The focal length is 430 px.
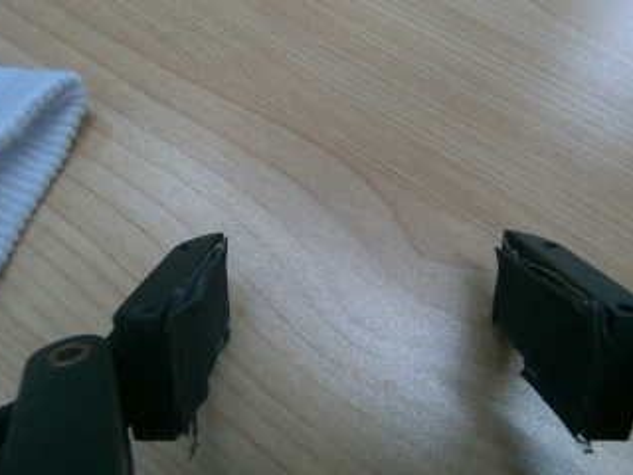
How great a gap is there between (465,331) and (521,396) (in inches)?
0.73

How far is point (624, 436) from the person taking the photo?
66 millimetres

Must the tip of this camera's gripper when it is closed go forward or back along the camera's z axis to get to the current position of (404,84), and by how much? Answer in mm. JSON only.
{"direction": "forward", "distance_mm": 24}

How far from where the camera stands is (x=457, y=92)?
0.134 m

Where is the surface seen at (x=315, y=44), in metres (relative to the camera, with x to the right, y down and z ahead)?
(0.000, -0.065, 0.144)

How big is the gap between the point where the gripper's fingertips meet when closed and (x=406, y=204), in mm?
22

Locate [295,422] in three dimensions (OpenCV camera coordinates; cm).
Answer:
(-0.5, 4.2, 9.7)

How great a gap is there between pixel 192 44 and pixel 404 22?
0.073 m

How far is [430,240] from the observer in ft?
0.374

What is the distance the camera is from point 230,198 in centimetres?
12.1

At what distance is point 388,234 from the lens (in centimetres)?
11.5

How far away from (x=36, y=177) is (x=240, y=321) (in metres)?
0.071

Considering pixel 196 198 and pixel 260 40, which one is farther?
pixel 260 40

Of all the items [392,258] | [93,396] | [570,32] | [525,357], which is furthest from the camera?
[570,32]

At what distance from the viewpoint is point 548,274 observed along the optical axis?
73 millimetres

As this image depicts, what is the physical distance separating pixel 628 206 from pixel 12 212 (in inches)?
6.59

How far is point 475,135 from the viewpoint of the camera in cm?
12.7

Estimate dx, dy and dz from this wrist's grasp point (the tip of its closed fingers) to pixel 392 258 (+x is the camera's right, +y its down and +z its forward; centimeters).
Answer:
(0.9, -0.1, 0.0)

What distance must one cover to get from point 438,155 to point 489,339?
5.4 cm

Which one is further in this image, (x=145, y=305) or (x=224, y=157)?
(x=224, y=157)

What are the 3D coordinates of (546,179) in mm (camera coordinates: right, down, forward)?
(66, -17, 120)

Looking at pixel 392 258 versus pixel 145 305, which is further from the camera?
pixel 392 258

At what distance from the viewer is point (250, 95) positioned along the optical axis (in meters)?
0.136

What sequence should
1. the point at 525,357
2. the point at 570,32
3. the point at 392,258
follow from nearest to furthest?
1. the point at 525,357
2. the point at 392,258
3. the point at 570,32

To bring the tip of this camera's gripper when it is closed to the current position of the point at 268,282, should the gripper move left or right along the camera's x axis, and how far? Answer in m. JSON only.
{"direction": "left", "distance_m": 0.024}

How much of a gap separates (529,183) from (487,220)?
1.8cm

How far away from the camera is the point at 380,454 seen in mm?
94
